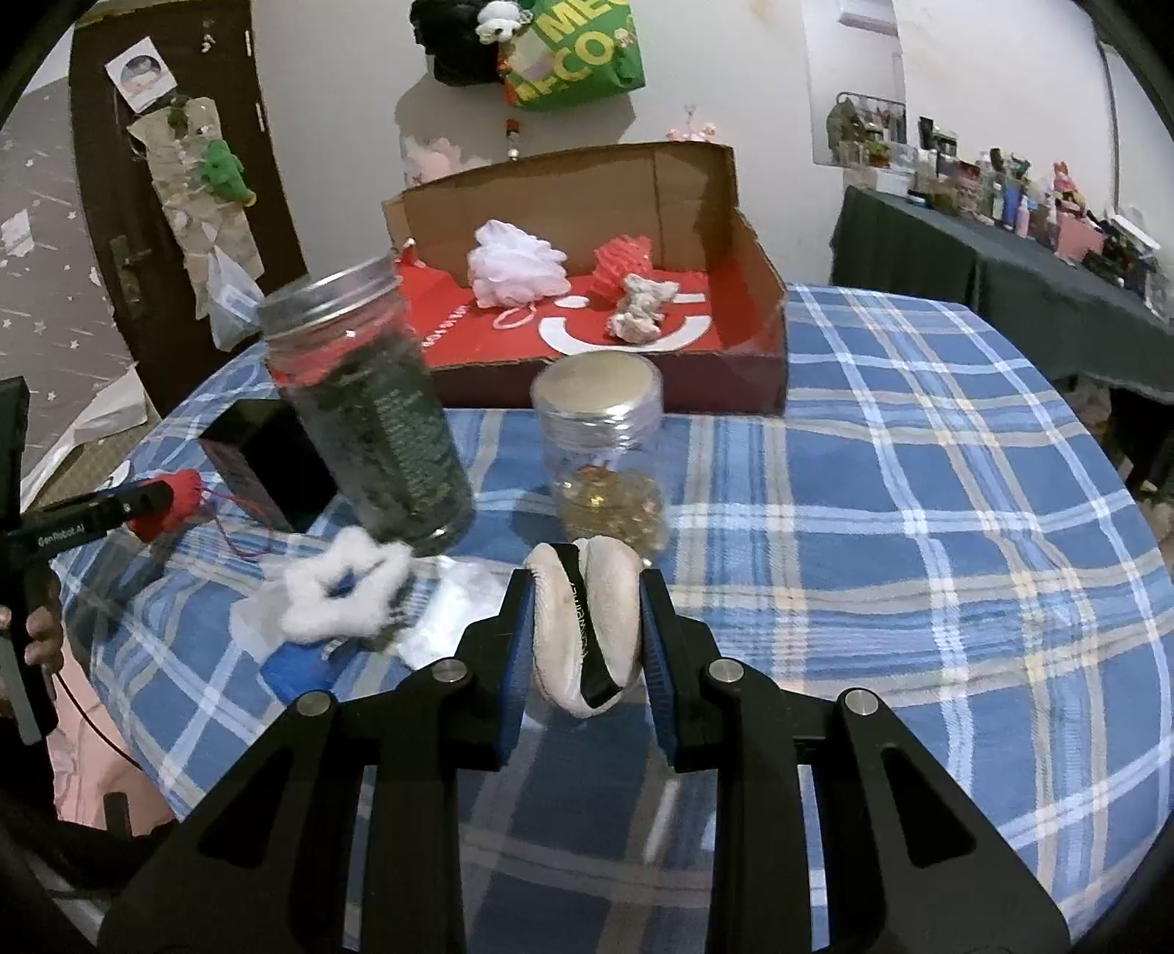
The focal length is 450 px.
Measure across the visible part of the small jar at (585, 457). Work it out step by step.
Physical size: about 3.6 cm
Edge pixels: (545, 459), (656, 454)
Size in pixels = sqrt((656 - 545)^2 + (459 - 454)^2) = 111 px
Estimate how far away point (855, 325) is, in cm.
31.3
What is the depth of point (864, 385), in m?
0.25
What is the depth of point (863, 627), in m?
0.13
